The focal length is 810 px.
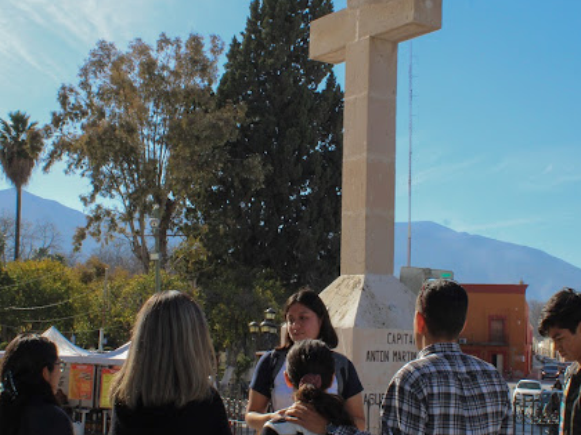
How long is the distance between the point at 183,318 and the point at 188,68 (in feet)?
92.6

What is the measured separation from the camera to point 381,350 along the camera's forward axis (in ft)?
25.6

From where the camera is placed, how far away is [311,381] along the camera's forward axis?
121 inches

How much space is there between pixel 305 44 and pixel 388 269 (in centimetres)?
2465

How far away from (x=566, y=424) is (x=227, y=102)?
2800 centimetres

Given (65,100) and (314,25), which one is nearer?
(314,25)

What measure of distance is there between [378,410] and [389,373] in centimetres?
41

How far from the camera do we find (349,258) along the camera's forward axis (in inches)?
329

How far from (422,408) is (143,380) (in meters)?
1.07

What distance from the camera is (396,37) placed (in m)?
8.41

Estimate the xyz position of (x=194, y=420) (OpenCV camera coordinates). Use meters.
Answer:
(-0.32, 0.67, 2.69)

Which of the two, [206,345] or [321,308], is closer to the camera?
[206,345]

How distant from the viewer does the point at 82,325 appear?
44.7 m

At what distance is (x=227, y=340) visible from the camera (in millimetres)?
30139

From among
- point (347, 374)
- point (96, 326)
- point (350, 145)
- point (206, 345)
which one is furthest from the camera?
point (96, 326)

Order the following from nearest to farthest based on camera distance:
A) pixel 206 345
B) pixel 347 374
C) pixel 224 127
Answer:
1. pixel 206 345
2. pixel 347 374
3. pixel 224 127

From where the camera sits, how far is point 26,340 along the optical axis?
3.55m

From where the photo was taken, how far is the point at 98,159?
2904 centimetres

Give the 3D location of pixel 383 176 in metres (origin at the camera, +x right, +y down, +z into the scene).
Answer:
(0.97, -0.43, 8.34)

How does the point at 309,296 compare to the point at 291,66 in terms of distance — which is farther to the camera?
the point at 291,66

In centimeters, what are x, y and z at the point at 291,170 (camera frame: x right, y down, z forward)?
(4, -178, 3076)

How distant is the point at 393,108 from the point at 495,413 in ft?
18.7

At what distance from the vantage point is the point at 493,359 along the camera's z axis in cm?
6024
